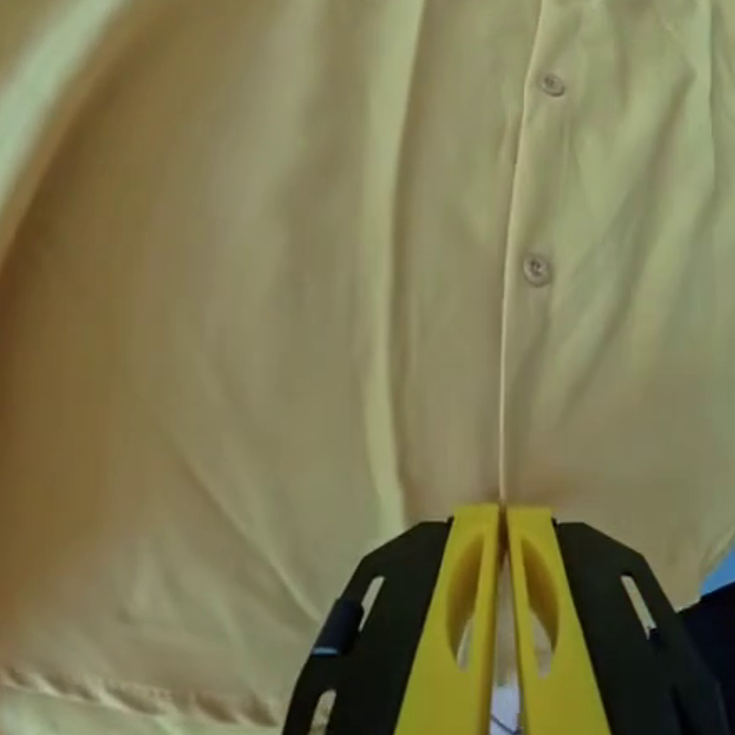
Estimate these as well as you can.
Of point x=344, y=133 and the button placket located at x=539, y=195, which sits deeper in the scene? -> button placket located at x=539, y=195
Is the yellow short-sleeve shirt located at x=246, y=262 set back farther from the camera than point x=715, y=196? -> No.
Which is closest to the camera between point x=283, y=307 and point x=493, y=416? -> point x=283, y=307
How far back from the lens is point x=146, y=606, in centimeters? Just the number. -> 14
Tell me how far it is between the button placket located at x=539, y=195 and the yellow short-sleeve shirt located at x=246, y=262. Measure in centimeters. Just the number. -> 16
